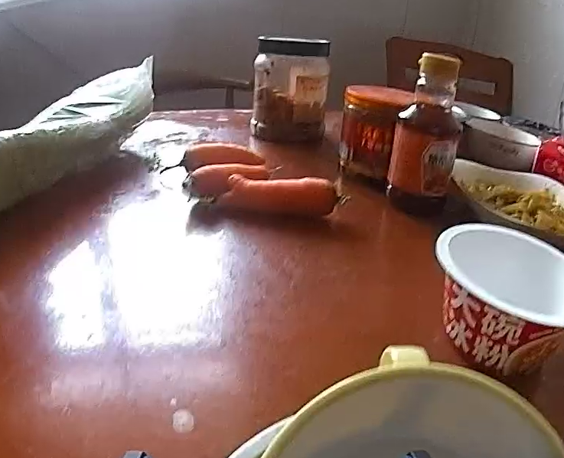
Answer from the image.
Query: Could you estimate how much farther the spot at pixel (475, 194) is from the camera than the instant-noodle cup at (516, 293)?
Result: 15.9 cm
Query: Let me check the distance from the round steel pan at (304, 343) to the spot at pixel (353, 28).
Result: The camera can't see the round steel pan from here.
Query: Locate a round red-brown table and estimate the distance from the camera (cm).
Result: (102, 339), 25.3 cm
